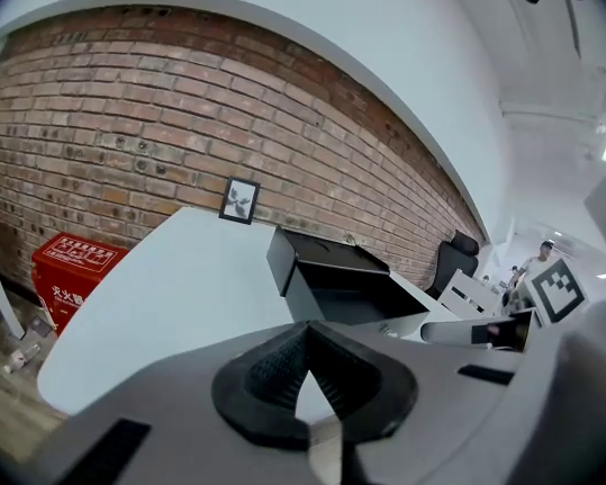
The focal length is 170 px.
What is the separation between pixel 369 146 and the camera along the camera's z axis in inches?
26.49

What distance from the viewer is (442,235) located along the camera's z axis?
1.238 meters

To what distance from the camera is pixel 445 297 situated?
85.5cm

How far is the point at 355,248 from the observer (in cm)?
45.6

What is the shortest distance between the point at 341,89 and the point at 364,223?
62.1 cm

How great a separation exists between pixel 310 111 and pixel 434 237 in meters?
1.319

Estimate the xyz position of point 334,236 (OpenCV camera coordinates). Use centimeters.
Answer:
(14.8, -2.6, 78.9)

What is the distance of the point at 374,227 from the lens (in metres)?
0.868

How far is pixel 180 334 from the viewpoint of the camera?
0.143 meters

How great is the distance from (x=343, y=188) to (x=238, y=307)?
64.7 cm

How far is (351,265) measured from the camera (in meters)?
0.324

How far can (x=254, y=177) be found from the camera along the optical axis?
1.833ft

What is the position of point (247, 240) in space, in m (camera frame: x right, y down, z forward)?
(-0.146, -0.005, 0.438)

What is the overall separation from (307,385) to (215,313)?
0.440 feet

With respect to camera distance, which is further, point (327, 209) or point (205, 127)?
point (327, 209)

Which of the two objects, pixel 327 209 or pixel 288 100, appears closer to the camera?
pixel 288 100

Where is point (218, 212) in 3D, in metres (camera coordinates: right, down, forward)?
(-0.299, -0.106, 0.559)

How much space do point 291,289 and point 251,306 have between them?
0.062m

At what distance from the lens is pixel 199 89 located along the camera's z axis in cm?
37.3

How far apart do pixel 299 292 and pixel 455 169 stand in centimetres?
122.4

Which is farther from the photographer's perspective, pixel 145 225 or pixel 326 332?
pixel 145 225

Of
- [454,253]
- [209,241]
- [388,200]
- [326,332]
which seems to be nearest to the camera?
[326,332]

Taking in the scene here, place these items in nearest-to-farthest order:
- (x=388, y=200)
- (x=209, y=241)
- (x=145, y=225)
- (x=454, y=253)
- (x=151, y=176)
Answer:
(x=209, y=241)
(x=151, y=176)
(x=145, y=225)
(x=388, y=200)
(x=454, y=253)
